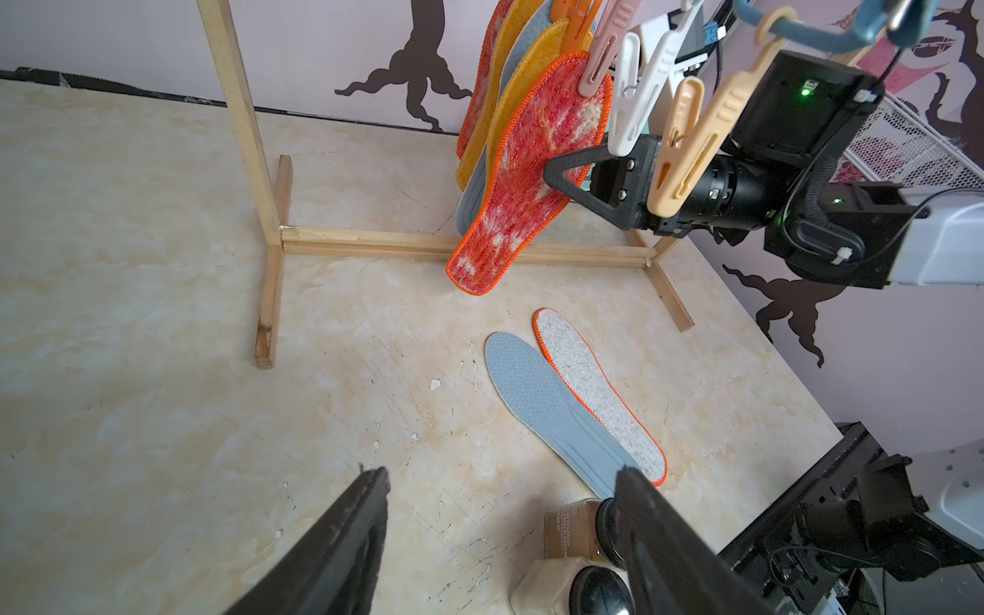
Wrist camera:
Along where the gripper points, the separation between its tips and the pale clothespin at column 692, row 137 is 172 mm.
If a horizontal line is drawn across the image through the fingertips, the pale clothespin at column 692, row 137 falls above it.
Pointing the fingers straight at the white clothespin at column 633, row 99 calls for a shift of 87 mm right and 93 mm up.
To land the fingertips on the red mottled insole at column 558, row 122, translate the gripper 47 mm right, 79 mm up and 223 mm forward.
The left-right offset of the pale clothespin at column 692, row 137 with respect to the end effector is 123 mm right.
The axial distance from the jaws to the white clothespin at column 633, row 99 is 184 mm.
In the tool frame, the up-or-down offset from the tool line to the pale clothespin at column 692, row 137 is 73 mm up.
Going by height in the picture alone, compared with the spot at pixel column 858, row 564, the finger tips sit higher.
